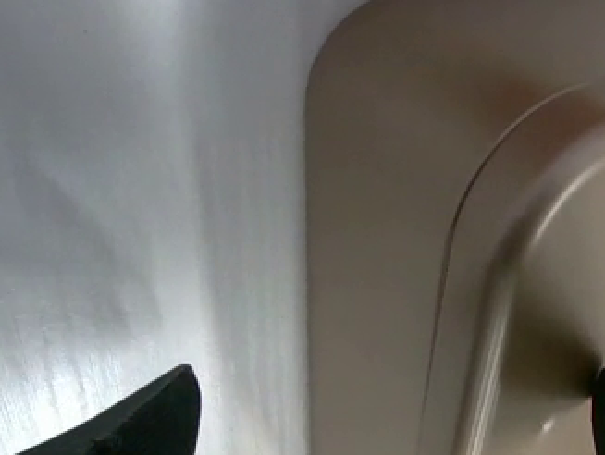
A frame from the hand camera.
Depth to the point at column 483, row 156, please. A rough figure will do.

4 inches

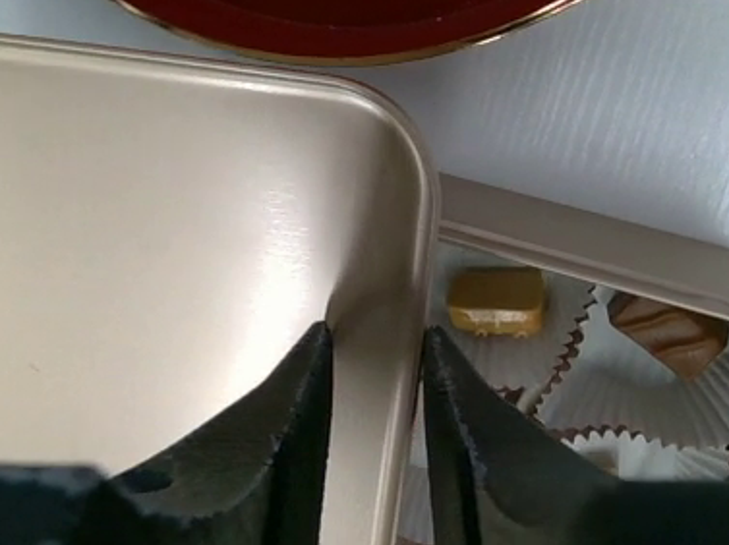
Depth to the point at column 395, row 339, please. A rough figure will do.

6 inches

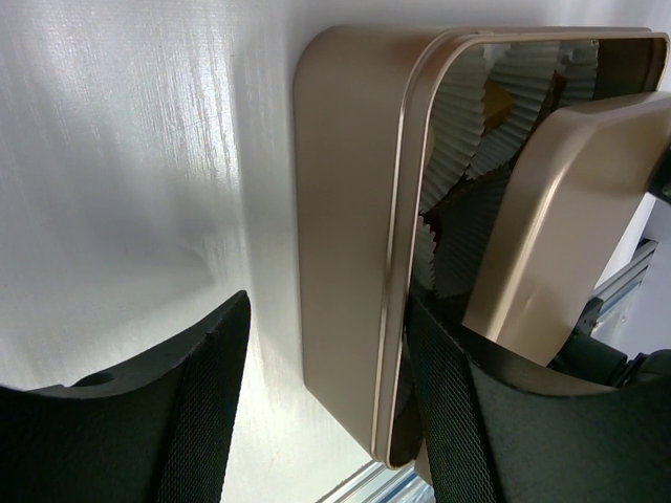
Depth to the point at column 332, row 402, please. A rough figure will do.

8 inches

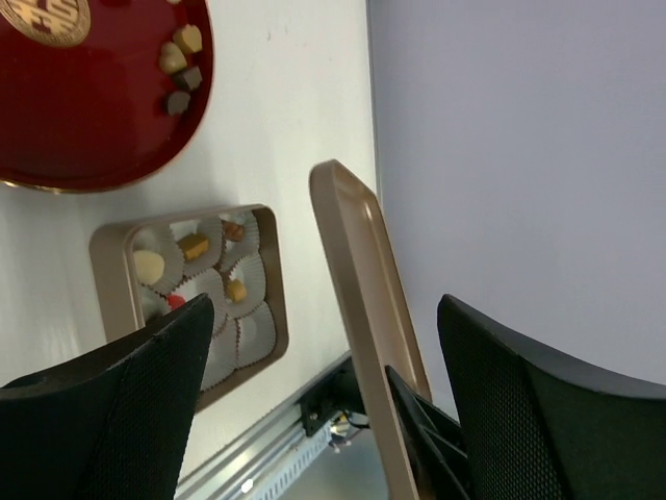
Depth to the point at column 173, row 356, please. A rough figure will do.

4 inches

